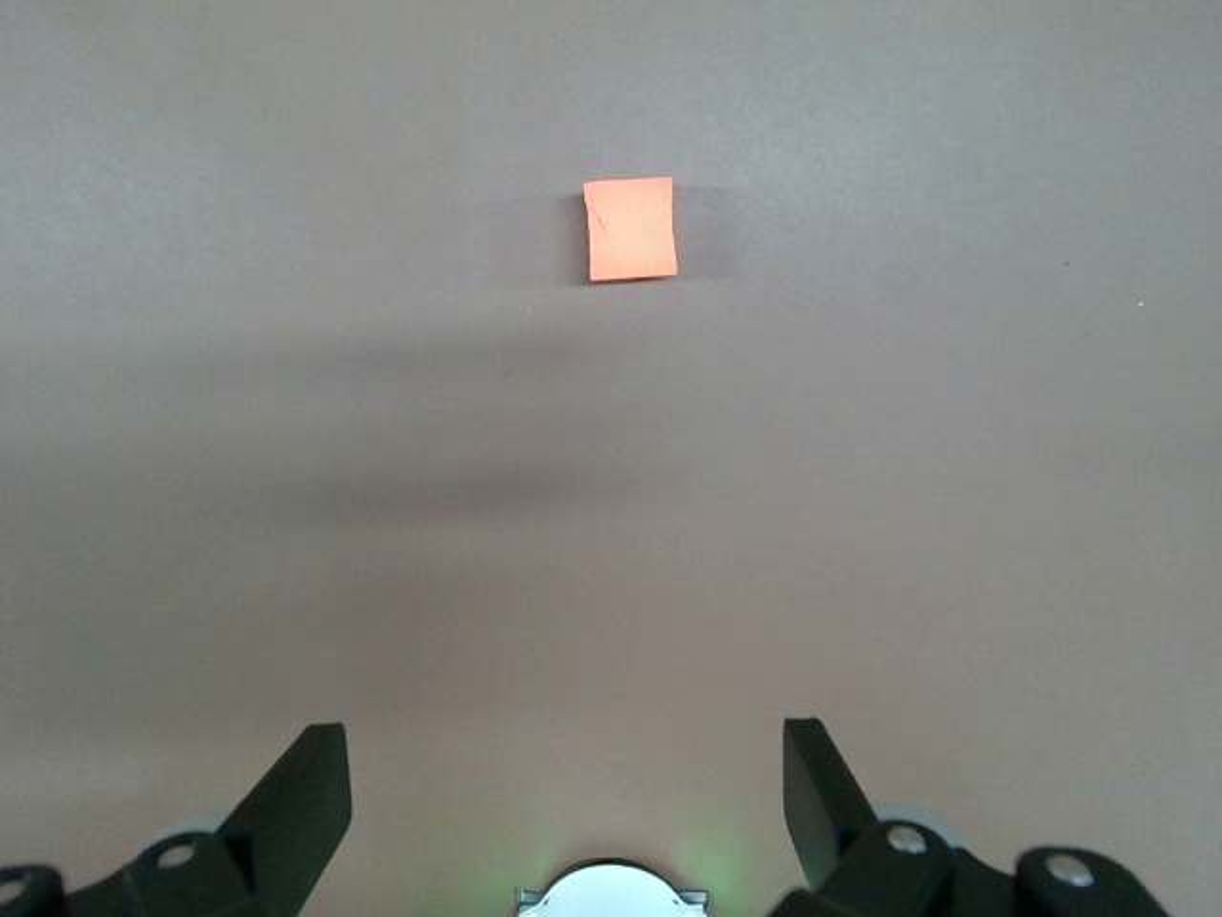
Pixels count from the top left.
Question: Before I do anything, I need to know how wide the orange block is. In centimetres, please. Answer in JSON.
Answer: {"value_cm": 5.7}

